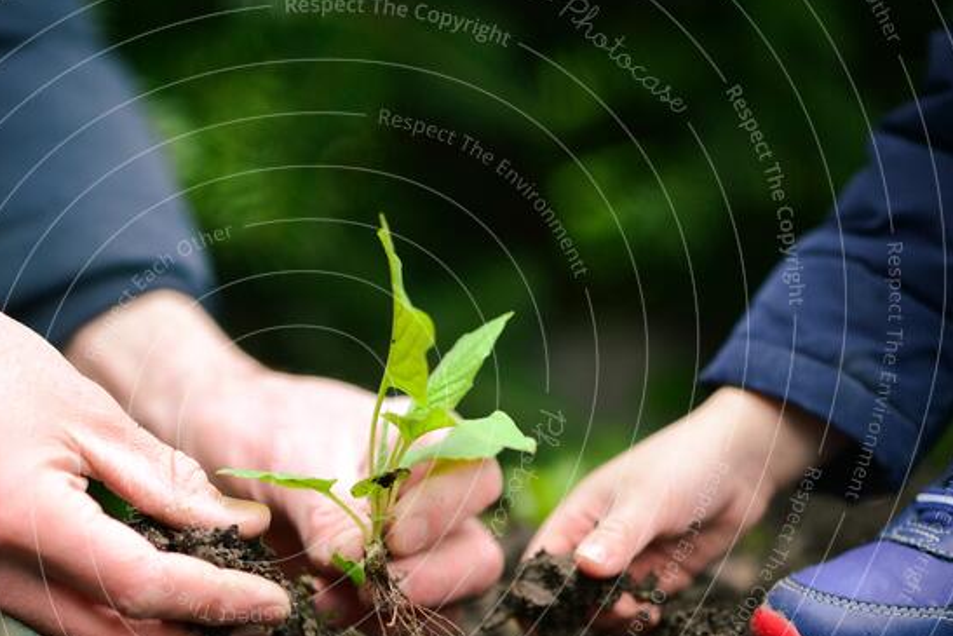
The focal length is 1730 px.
The distance from the camera to the green seedling at pixel (412, 441) is 46.0 cm.
In the real scene, the green seedling at pixel (412, 441) and point (39, 216) are separated by 17.9 cm, point to point.
From the lens, point (831, 469) is about 55.9 cm away.
Point (56, 173) lies at roughly 57.9 cm from the camera.
